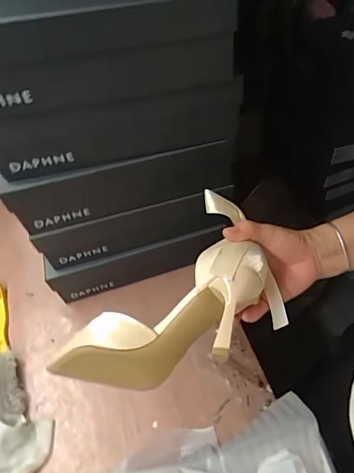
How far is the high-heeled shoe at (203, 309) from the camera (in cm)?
40.2
